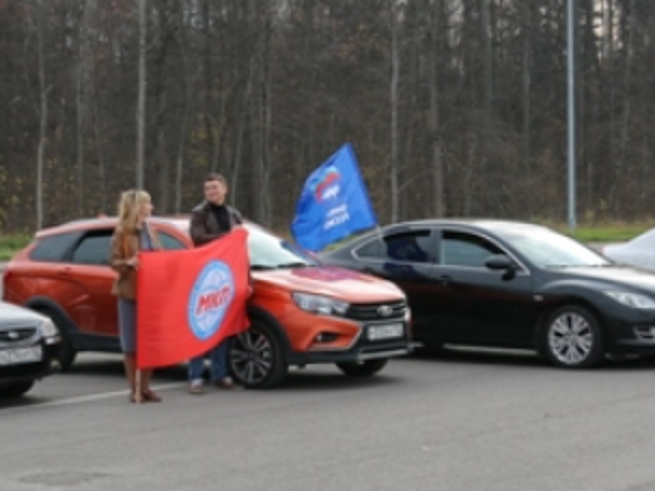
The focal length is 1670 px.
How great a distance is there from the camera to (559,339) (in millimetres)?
17865

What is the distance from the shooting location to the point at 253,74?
195 ft

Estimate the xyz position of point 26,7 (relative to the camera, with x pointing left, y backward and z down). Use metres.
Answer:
(10.47, -57.55, -8.30)

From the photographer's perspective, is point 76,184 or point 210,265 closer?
point 210,265

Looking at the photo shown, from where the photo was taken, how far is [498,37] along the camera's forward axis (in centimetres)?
6319

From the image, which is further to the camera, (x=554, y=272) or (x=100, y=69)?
(x=100, y=69)

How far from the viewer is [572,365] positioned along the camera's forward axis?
17.8m

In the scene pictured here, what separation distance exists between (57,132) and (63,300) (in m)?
43.8

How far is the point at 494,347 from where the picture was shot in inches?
720

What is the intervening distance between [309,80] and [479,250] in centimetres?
4087

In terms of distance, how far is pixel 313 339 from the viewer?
1589 cm

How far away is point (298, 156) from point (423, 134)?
517 centimetres

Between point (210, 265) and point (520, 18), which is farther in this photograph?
point (520, 18)

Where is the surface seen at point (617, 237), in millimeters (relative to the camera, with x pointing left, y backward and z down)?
(-7419, -43455, -194)

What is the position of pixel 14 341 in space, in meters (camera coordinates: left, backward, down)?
(2.84, -14.93, 0.87)

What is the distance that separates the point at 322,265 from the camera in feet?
56.5

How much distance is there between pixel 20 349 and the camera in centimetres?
1495

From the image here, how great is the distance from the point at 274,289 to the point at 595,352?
366cm

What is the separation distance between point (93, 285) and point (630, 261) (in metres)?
7.50

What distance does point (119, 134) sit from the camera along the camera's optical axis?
60.1 m

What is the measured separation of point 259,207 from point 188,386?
45.0 metres
